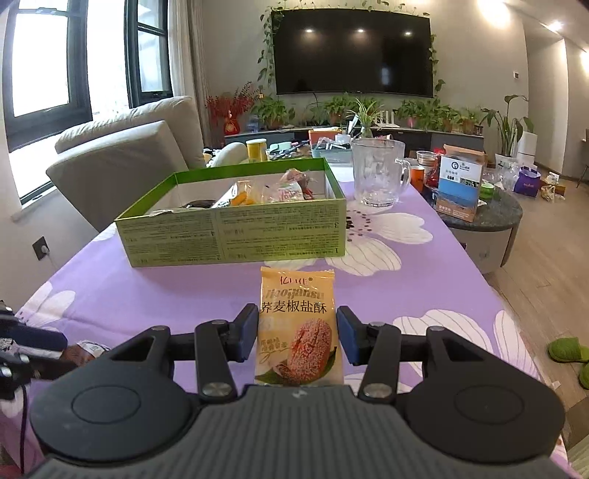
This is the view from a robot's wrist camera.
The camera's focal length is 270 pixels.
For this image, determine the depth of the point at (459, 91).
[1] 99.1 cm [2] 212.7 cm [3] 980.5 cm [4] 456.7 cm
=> [2] 212.7 cm
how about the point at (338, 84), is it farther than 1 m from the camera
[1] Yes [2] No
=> [1] Yes
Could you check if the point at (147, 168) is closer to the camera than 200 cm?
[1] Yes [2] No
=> [1] Yes
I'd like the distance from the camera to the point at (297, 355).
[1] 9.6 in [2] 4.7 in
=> [2] 4.7 in
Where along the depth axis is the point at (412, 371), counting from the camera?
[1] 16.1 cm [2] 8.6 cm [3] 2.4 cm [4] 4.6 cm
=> [1] 16.1 cm
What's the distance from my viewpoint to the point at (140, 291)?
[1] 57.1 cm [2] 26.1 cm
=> [2] 26.1 cm
